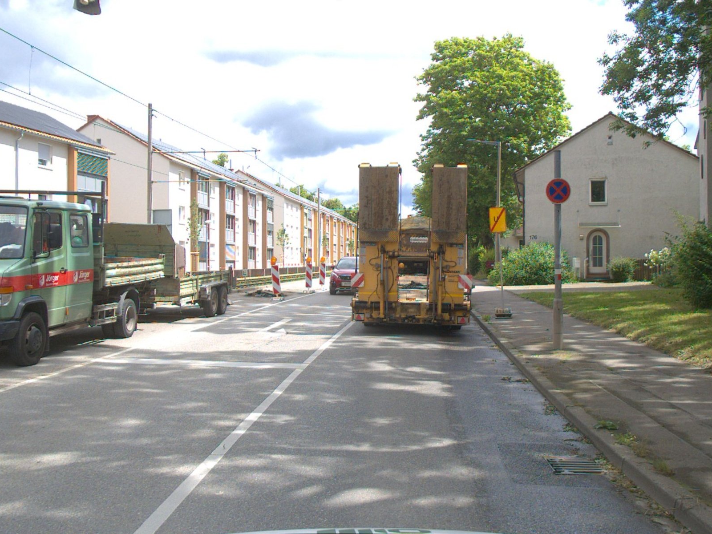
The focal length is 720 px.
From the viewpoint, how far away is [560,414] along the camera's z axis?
769cm

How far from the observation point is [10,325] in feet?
31.8

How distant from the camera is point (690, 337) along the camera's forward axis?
11577mm

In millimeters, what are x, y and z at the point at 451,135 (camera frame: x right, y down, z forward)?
(6895, -9070, 51949)

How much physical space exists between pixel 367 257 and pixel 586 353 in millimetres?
5125

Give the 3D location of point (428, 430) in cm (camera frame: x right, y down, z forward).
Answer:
(69, 148, 683)

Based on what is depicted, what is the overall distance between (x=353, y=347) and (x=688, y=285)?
7505 mm

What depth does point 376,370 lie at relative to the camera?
10370 mm

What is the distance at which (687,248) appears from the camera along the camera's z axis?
15709mm

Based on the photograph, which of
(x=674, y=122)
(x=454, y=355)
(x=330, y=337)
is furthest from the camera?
(x=674, y=122)

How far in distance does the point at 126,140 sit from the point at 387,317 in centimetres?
4473

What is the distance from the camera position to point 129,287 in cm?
1382

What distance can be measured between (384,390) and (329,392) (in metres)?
0.68

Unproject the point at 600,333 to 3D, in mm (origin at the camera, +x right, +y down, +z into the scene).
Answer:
(4776, 1244, 14186)

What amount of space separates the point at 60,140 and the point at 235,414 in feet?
130

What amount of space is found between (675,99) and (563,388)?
17481mm

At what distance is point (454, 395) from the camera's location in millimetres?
8589

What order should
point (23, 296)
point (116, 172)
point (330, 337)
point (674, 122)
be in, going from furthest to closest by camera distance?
point (116, 172) → point (674, 122) → point (330, 337) → point (23, 296)

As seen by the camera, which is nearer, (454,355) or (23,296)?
(23,296)

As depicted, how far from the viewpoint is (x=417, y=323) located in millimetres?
15084

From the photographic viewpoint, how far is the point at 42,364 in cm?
1036

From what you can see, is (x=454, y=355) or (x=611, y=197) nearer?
(x=454, y=355)

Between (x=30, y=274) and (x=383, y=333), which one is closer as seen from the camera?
(x=30, y=274)
